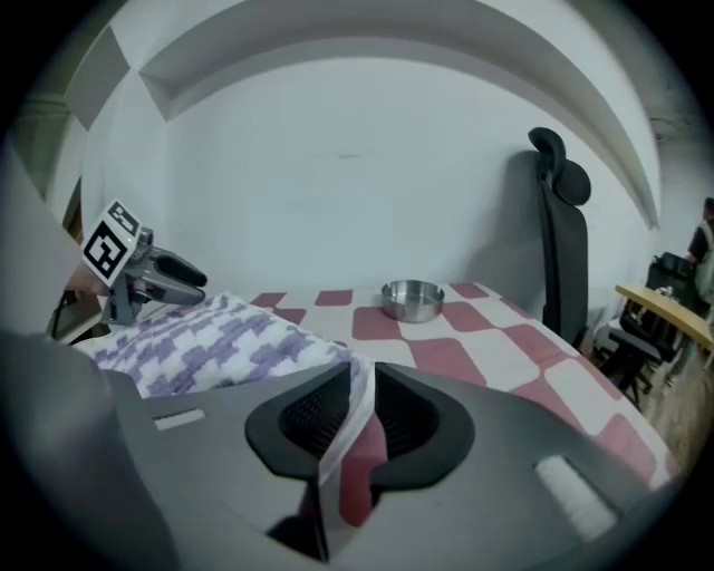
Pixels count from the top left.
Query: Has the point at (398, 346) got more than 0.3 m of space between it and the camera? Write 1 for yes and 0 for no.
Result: 0
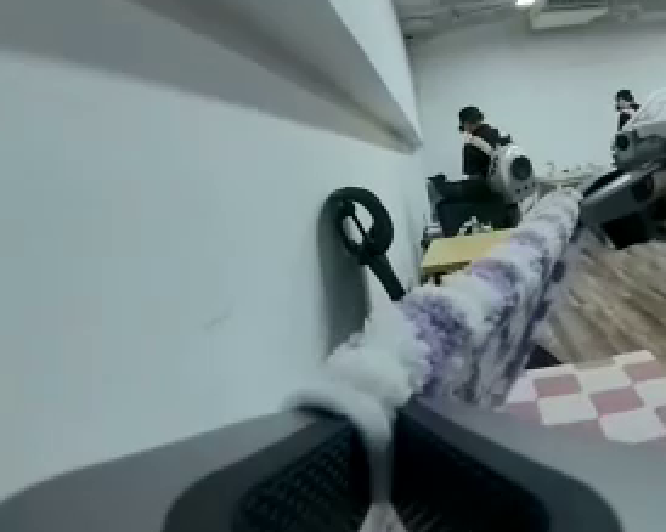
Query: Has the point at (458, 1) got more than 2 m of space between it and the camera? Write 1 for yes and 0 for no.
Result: 1
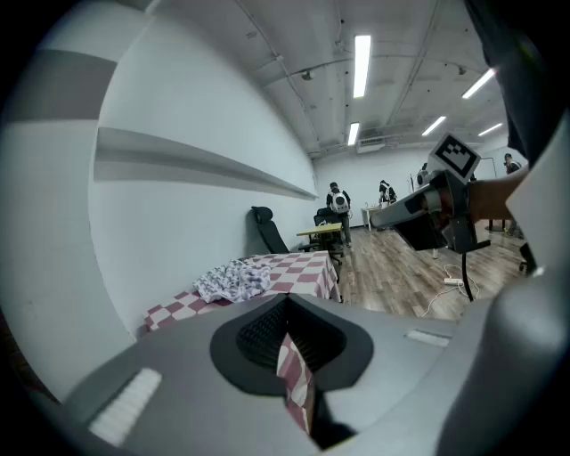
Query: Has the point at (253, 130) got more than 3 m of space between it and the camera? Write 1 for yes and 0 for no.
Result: 0
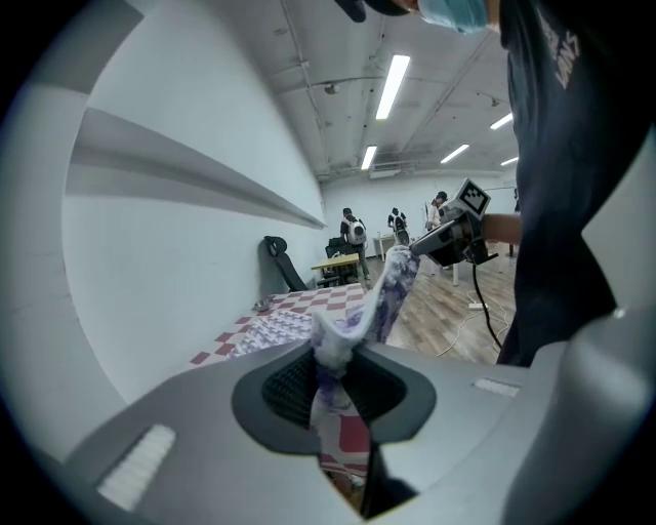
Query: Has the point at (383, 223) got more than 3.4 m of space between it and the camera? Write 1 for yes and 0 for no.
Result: 1
